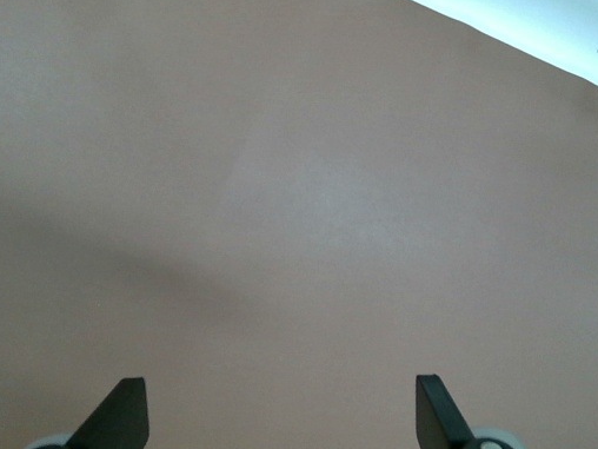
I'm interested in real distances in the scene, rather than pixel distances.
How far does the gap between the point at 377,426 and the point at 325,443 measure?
2.98 inches

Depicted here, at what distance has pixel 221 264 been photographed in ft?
2.026

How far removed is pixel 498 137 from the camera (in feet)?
2.093

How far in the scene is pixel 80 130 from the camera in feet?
1.975

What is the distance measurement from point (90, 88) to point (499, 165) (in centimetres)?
57.1

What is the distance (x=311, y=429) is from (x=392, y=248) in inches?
10.76

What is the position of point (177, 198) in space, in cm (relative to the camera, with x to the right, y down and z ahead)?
(-16.2, -3.5, 61.2)

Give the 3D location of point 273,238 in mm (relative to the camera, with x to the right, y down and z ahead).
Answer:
(-34, 19, 621)

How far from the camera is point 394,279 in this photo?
0.633 meters

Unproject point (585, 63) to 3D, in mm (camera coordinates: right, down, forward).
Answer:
(425, -239, 651)

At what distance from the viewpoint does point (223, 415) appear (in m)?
0.621

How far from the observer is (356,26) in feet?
2.042

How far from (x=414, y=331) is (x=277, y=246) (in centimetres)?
22.7

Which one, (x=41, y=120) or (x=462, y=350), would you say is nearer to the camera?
(x=41, y=120)

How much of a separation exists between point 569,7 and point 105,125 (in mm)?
681

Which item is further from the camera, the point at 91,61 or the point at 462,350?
the point at 462,350

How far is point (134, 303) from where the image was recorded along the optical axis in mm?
610

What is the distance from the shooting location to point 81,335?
0.606 metres

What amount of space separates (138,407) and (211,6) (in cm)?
58.6

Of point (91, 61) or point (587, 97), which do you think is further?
point (587, 97)

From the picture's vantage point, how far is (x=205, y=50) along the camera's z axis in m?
0.610
